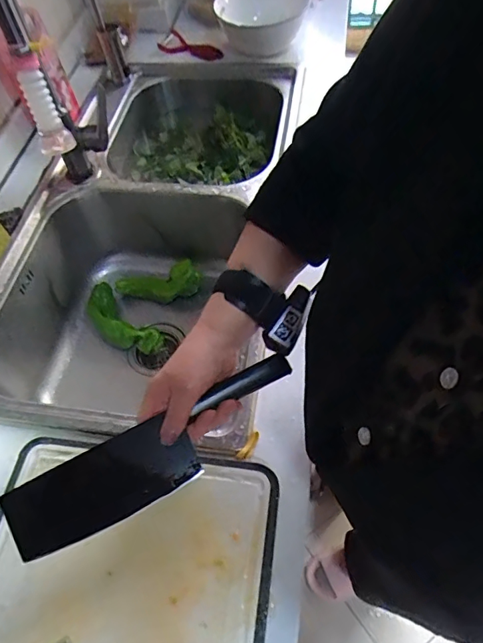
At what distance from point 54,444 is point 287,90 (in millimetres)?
786

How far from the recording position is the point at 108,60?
0.952 meters

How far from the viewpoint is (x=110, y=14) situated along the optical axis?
3.234 feet

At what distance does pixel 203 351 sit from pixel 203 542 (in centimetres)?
19.1

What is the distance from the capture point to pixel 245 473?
19.70 inches

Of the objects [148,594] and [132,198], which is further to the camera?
[132,198]

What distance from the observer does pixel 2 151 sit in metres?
0.830

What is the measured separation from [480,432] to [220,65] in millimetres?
996

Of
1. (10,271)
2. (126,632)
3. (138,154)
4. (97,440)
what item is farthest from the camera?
(138,154)

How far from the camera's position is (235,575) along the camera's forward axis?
44.9cm

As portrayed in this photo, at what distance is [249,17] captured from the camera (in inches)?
38.64

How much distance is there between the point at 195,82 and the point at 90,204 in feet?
1.282

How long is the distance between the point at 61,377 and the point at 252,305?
0.500 m

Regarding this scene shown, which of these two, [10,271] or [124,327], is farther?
[124,327]

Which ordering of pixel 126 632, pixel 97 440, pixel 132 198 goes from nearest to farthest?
pixel 126 632
pixel 97 440
pixel 132 198

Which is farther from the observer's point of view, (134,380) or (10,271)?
(134,380)

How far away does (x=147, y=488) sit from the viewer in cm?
45.2

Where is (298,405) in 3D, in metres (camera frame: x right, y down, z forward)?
(0.068, 0.101, 0.560)

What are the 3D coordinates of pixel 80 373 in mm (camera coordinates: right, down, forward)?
(-293, 95, 848)

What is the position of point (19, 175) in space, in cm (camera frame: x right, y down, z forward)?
(-40.1, -26.5, 84.2)

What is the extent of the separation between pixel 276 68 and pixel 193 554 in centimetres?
92.6

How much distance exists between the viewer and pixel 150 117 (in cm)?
98.8

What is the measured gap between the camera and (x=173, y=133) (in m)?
0.995
